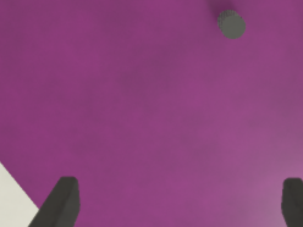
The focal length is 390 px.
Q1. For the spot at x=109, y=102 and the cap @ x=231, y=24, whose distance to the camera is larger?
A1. The spot at x=109, y=102.

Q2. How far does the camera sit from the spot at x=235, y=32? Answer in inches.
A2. 11.2 in.

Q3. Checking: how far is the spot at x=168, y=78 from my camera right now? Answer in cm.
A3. 33.2 cm.

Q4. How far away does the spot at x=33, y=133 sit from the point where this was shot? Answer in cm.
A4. 35.9 cm.

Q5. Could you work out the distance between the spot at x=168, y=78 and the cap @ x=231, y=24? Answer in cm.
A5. 7.6 cm.

